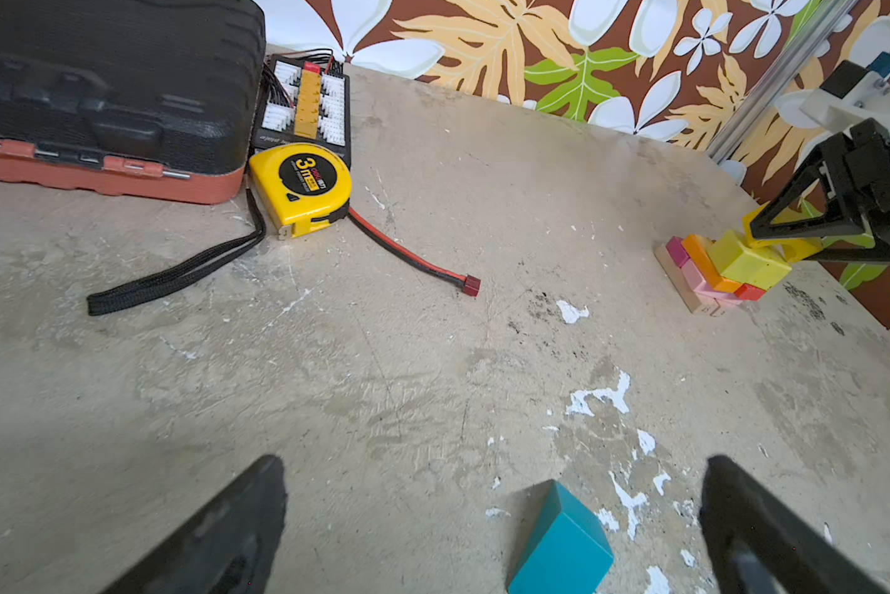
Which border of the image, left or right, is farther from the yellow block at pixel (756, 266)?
left
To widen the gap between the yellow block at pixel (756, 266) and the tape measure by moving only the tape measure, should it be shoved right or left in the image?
left
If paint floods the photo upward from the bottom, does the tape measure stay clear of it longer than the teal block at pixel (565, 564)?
yes
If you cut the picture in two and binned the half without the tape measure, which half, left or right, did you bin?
right
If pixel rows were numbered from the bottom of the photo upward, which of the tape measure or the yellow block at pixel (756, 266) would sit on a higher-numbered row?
the tape measure
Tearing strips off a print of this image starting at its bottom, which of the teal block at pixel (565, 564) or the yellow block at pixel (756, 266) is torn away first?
the teal block
